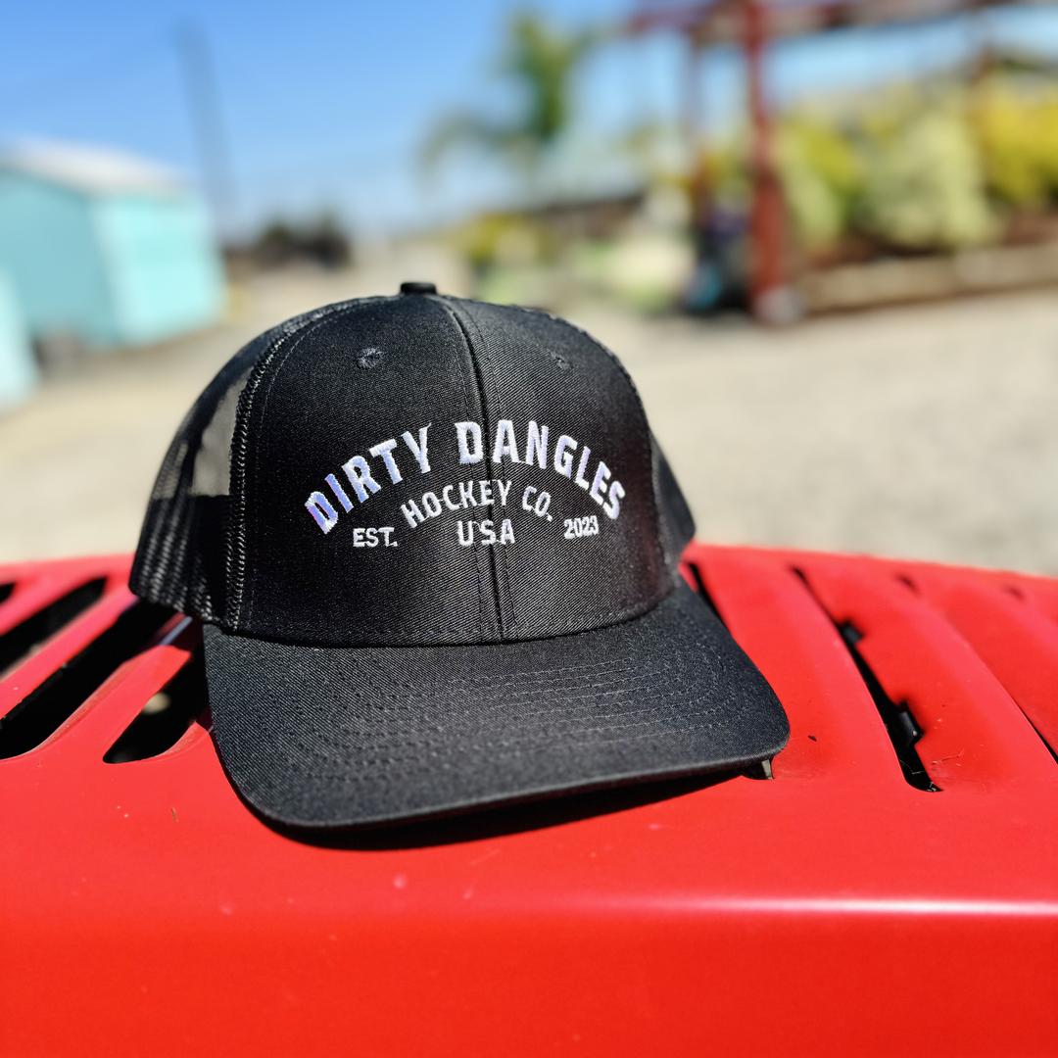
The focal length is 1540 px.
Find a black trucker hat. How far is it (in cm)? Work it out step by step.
Pixel: (438, 569)
Edge pixels: (184, 426), (771, 754)
Size in pixels = sqrt((771 - 184)^2 + (754 - 426)^2) = 672 px
Real size ≈ 22.6 cm
Distance from the camera = focal length * real size / size in pixels = 1540 * 22.6 / 672 = 51.8 cm
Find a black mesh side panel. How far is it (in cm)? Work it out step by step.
Pixel: (199, 494)
Edge pixels: (163, 604), (273, 327)
Size in pixels = sqrt((273 - 163)^2 + (604 - 327)^2) = 298 px
Real size ≈ 10.6 cm
Distance from the camera = focal length * real size / size in pixels = 1540 * 10.6 / 298 = 54.8 cm
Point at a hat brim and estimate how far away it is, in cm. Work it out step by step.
Pixel: (484, 718)
Edge pixels: (216, 740), (771, 693)
Size in pixels = sqrt((771 - 216)^2 + (740 - 693)^2) = 557 px
Real size ≈ 17.3 cm
Distance from the camera = focal length * real size / size in pixels = 1540 * 17.3 / 557 = 47.8 cm
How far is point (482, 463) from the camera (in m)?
0.521
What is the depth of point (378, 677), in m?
0.496
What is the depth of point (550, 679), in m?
0.498
